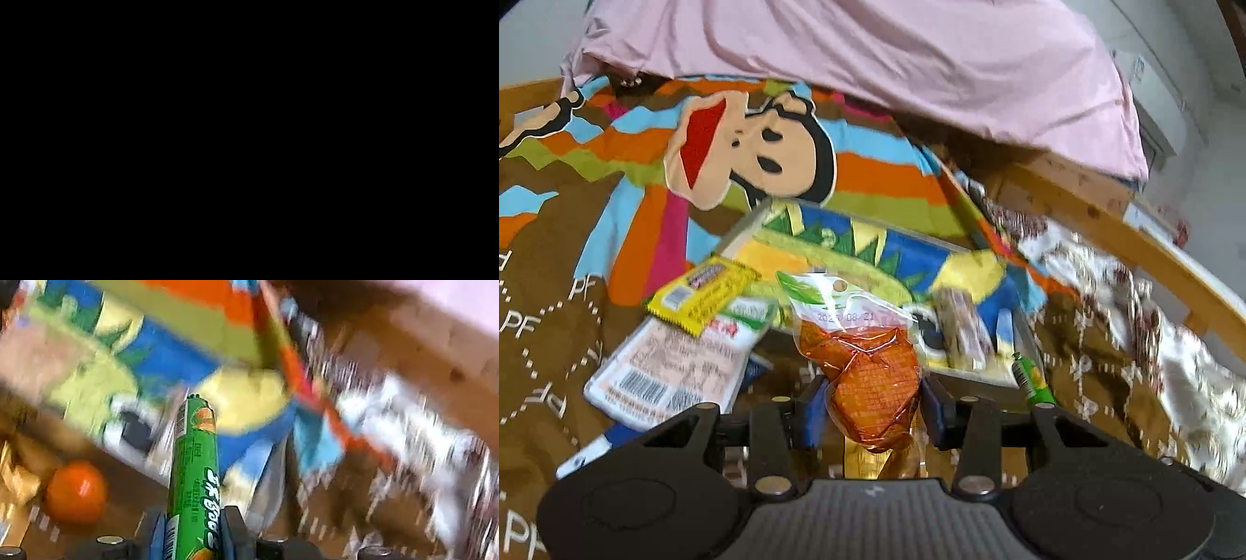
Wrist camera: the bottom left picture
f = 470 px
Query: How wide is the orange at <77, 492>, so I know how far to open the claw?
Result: 3.6 centimetres.
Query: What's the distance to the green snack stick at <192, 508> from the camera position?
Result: 13.2 centimetres.
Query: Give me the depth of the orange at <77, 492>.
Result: 24.6 centimetres.
